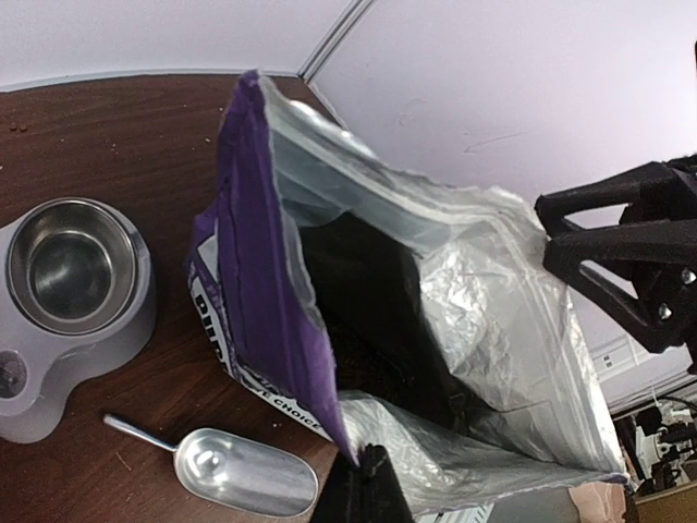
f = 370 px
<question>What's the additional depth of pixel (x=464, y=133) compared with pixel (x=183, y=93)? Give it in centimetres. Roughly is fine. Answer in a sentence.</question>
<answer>I'd say 17 cm.</answer>
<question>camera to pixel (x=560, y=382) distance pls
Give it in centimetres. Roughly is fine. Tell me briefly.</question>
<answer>Roughly 15 cm.</answer>
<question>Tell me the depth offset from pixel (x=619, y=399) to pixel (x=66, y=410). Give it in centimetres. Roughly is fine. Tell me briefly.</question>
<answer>Estimated -40 cm.</answer>
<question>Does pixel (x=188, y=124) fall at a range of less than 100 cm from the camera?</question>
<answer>Yes</answer>
